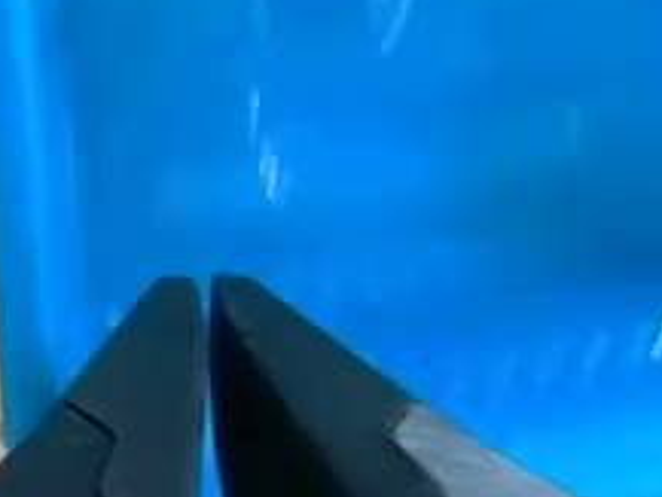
Input: From where this photo was taken, how far away is the spot at (218, 397)? Use cm.
Output: 9.7
Input: Could you tell me how far apart the spot at (181, 208) and the spot at (297, 28) really are? Use cm.
Output: 3.9
Input: In terms of distance to the camera, which is greater: the spot at (297, 28) or the spot at (288, 410)?
Output: spot at (297, 28)
Input: Is the spot at (257, 163) less than 9 cm away from where the picture was taken? (Y/N)
Output: N
Input: Who's closer to the camera, the spot at (413, 135) or the spot at (477, 464)?
Output: spot at (477, 464)
Input: Could you work out the distance between the spot at (257, 163) and the spot at (218, 397)? Use cm.
Output: 9.3
